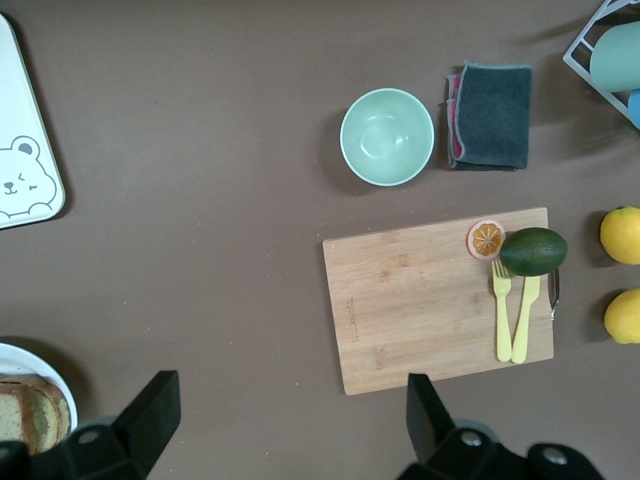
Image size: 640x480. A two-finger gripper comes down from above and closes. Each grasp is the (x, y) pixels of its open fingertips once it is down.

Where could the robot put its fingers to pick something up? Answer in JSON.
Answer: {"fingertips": [[518, 281], [541, 220]]}

